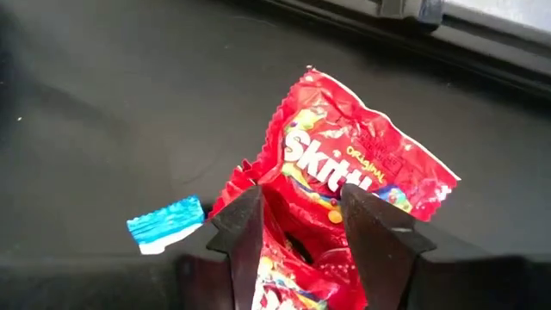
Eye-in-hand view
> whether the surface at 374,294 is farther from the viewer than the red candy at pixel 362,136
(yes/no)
No
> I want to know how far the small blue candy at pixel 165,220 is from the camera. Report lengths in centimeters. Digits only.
12.0
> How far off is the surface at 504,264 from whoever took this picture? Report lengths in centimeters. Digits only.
4.1
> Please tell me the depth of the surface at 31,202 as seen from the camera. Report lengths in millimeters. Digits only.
136
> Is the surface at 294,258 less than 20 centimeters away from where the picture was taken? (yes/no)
Yes
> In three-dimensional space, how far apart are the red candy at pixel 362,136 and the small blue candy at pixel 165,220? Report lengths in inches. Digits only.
3.6
